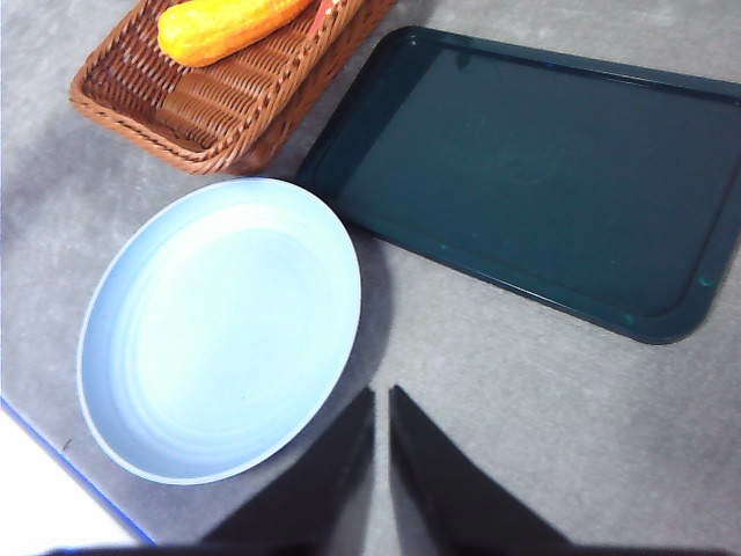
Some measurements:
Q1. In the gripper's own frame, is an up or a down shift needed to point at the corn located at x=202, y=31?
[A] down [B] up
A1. [B]

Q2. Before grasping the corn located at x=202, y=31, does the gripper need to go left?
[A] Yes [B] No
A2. [A]

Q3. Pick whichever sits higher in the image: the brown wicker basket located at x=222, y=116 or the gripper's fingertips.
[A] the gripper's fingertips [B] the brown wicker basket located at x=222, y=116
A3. [B]

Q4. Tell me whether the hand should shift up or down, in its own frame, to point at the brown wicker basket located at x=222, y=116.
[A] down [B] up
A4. [B]

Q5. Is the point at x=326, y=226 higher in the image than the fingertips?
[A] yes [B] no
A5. [A]

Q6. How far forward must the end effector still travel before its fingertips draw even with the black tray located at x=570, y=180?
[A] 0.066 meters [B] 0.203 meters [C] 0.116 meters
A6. [B]

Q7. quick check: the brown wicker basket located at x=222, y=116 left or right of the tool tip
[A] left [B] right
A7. [A]

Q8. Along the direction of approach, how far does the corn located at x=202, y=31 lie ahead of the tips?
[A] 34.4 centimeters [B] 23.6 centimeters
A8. [A]

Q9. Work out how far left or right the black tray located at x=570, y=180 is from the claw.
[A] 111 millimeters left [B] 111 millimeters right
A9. [B]

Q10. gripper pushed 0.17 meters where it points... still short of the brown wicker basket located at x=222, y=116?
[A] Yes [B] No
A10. [A]

